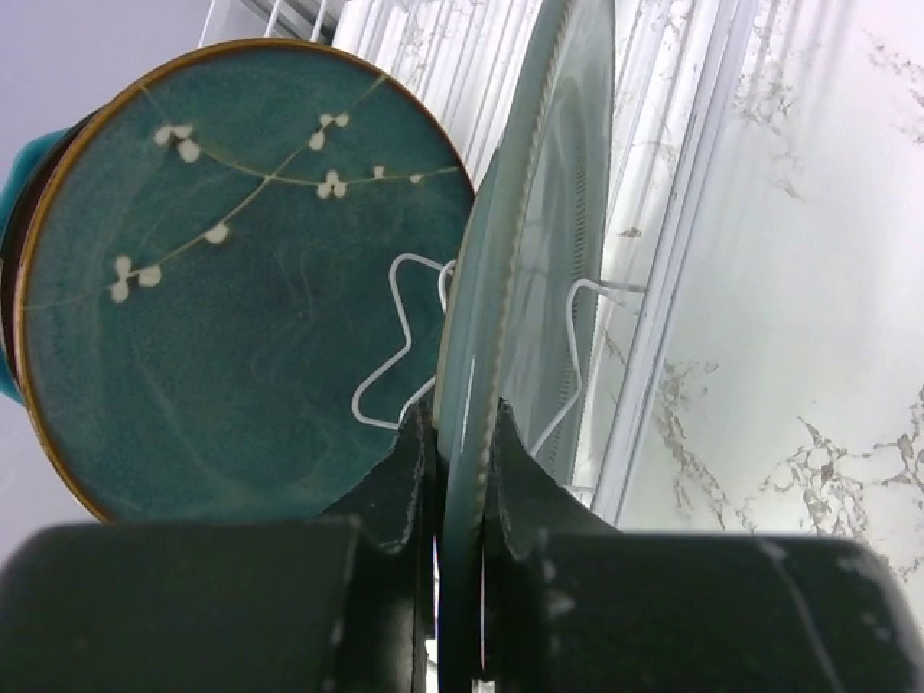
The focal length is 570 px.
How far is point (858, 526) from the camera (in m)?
0.23
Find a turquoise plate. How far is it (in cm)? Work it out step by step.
Pixel: (225, 217)
Edge pixels: (34, 220), (400, 347)
Size in pixels = √((400 − 34)² + (347 − 220)²) = 387 px
Actual size ≈ 15.0 cm
Depth = focal length × actual size / size in pixels = 570 × 15.0 / 387 = 22.1 cm
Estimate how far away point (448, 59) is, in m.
0.39
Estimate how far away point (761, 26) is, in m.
0.29
